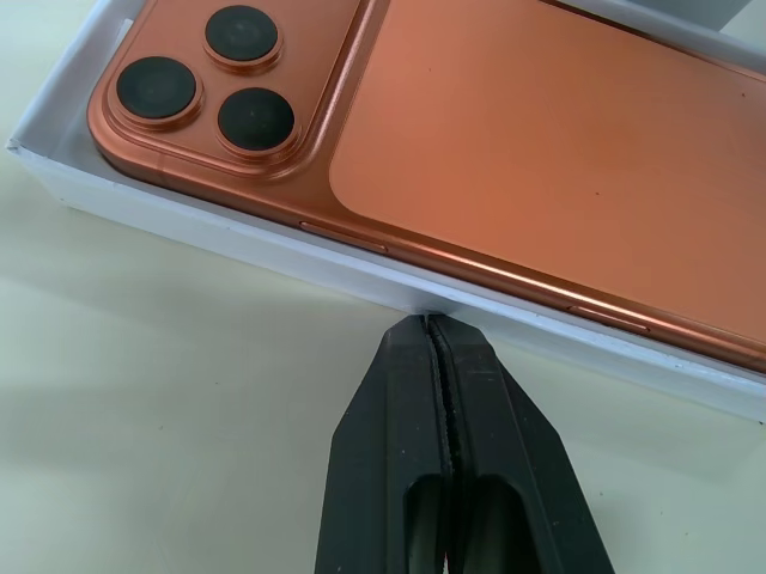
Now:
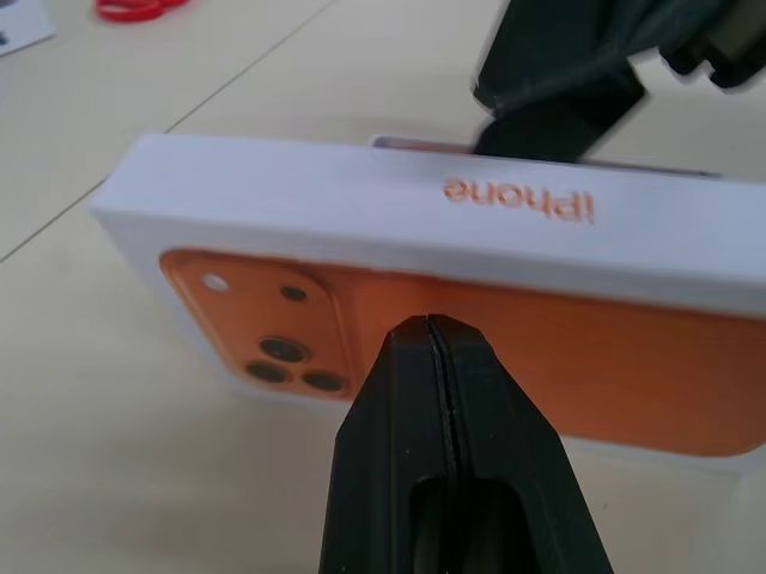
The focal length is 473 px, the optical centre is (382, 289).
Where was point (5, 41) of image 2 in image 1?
out of view
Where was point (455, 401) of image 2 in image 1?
on the gripper
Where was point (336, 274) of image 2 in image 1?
out of view
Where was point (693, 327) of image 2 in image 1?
out of view
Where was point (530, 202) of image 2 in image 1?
out of view
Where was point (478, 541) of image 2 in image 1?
on the gripper
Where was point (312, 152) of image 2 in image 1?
out of view
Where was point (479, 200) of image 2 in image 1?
out of view
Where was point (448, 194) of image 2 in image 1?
out of view
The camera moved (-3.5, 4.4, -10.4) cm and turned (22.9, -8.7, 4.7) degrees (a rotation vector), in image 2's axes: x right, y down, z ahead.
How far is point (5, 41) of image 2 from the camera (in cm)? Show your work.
Match in image 1: out of view, so can't triangulate
Estimated depth ≈ 39.2 cm
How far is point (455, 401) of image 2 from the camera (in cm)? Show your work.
Match in image 1: it moves with the camera, so can't triangulate
Estimated depth ≈ 6.5 cm
